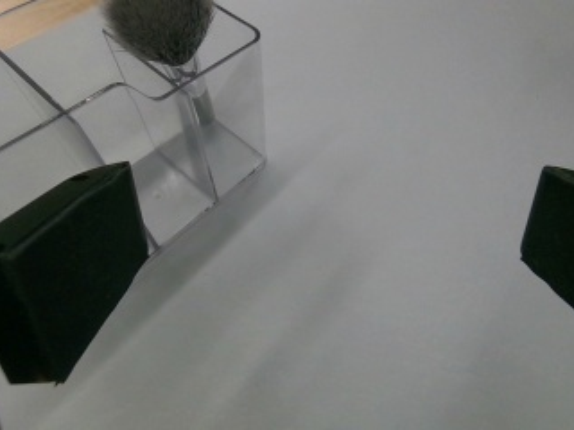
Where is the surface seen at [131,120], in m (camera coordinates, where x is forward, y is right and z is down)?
(0.142, -0.055, -0.034)

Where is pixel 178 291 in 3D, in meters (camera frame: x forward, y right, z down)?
(0.199, -0.054, 0.038)

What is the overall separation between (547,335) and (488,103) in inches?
6.42

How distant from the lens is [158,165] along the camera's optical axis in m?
0.168

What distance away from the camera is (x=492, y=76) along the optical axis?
0.281m

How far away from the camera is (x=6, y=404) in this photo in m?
0.174

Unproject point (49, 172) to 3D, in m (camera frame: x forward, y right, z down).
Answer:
(0.131, -0.077, -0.014)

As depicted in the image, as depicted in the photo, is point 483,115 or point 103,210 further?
point 483,115

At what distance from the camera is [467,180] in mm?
232

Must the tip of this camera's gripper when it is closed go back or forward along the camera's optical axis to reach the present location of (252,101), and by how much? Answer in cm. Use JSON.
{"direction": "forward", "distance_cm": 8.3}

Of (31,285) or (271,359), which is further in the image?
(271,359)

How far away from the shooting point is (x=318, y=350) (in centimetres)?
18.3

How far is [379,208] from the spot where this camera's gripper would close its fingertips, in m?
0.123

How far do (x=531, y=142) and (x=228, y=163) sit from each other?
0.651ft

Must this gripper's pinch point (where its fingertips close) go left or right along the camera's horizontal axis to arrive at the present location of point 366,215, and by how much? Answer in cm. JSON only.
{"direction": "right", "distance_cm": 3.4}

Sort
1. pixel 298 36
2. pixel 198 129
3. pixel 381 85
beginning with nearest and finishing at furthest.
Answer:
pixel 198 129, pixel 381 85, pixel 298 36

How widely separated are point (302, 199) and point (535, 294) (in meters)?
0.135

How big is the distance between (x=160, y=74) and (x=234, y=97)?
3.2 cm

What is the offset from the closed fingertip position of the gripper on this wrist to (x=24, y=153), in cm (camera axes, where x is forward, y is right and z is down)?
(1.3, -8.9, -1.4)

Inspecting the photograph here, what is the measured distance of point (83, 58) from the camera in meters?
0.178

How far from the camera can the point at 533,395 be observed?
170 mm

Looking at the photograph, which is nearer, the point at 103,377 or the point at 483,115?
the point at 103,377

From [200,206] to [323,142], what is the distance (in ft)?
0.293

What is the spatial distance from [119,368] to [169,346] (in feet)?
0.076

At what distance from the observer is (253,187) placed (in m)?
0.231

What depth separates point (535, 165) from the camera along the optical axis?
0.238 m

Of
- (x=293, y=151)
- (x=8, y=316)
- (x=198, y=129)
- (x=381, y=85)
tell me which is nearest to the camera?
(x=8, y=316)
